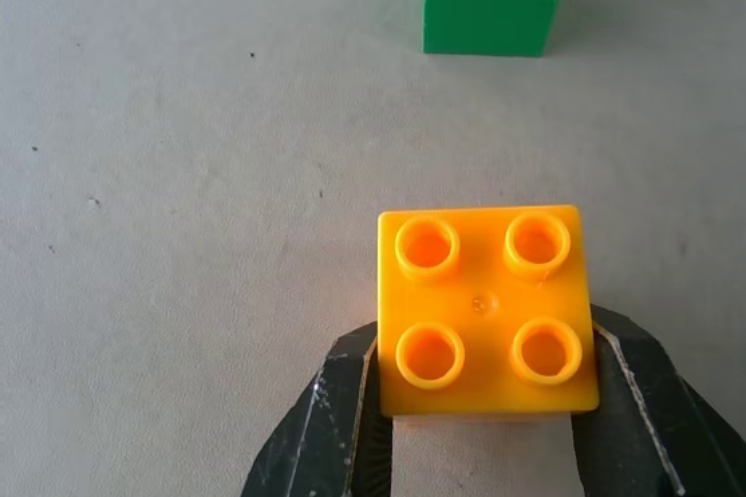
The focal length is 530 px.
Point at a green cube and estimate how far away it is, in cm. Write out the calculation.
Position in the image: (472, 16)
Edge pixels: (423, 18), (552, 18)
Size in pixels = 552 − 423 = 129 px
Real size ≈ 3.4 cm
Depth = focal length × real size ÷ size in pixels = 530 × 3.4 ÷ 129 = 14.0 cm
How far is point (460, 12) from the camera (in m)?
0.137
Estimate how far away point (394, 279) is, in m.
0.087
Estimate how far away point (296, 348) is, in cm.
12.2
